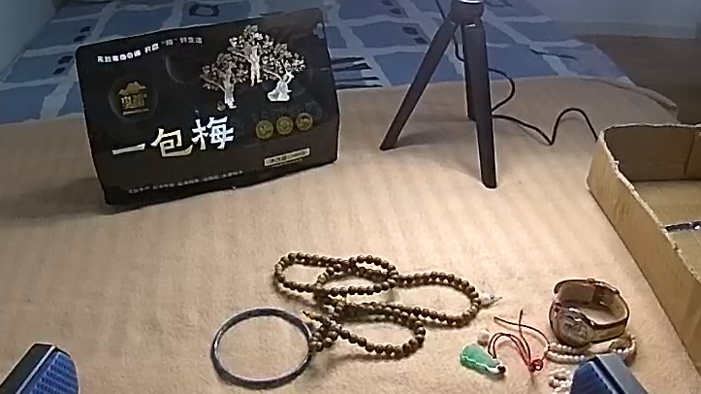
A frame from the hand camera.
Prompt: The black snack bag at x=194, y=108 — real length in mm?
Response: It comes to about 236 mm.

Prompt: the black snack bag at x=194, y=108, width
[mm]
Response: The black snack bag at x=194, y=108: about 154 mm.

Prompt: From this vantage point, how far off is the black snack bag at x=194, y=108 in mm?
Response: 536 mm from the camera.

